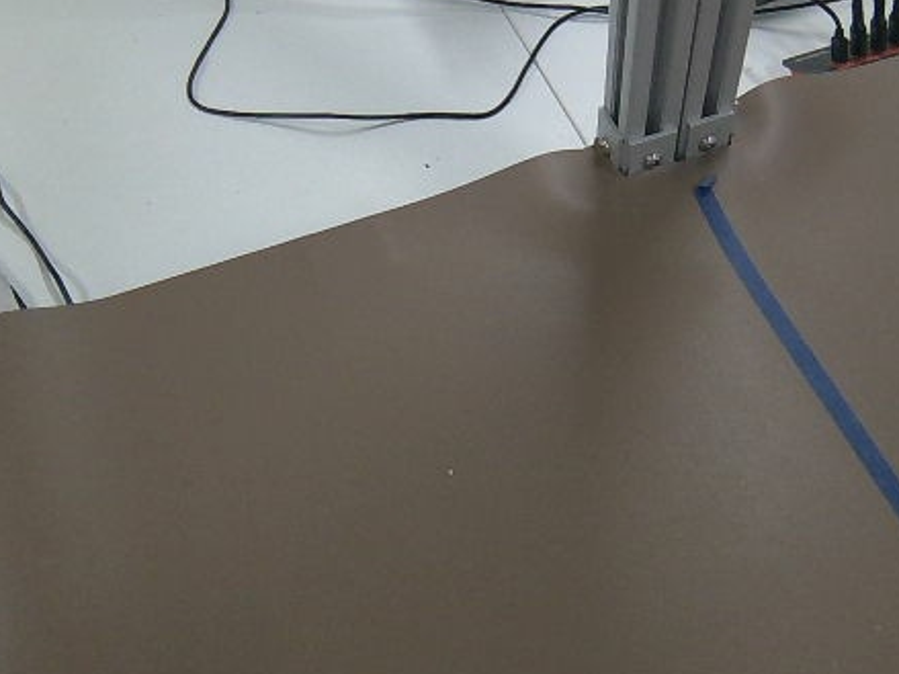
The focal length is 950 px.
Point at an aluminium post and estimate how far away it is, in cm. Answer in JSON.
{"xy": [672, 29], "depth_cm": 42.6}
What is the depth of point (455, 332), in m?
0.45
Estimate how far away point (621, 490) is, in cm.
40.6
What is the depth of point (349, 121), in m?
0.68
